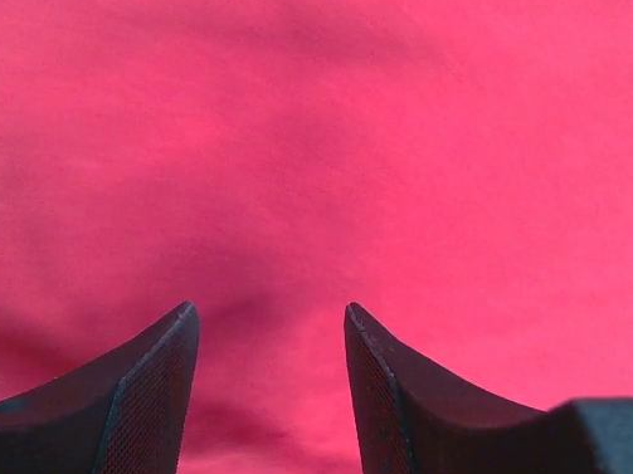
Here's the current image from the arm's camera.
What's the depth to the point at 422,342?
[A] 204 mm
[B] 310 mm
Answer: [A]
From the point at 422,342, how far is the point at 136,122?
[A] 81 mm
[B] 138 mm
Answer: [B]
How much distance separates the camera from the point at 101,391?
[A] 147 mm
[B] 23 mm
[C] 79 mm
[D] 43 mm
Answer: [C]
Distance from camera to the point at 550,274 minus distance to the point at 425,98: what is it?
[A] 26 mm
[B] 38 mm
Answer: [B]
Distance from camera: which is greater, the point at 48,410 or the point at 315,160?
[A] the point at 315,160
[B] the point at 48,410
Answer: [A]
How far back from the lens is the point at 136,122?
[A] 82 mm
[B] 505 mm
[C] 275 mm
[D] 150 mm
Answer: [D]
How far apart are the point at 425,98 and the point at 48,410 in real space, point to point?
[A] 343 mm
[B] 228 mm
[C] 151 mm
[D] 100 mm
Answer: [C]
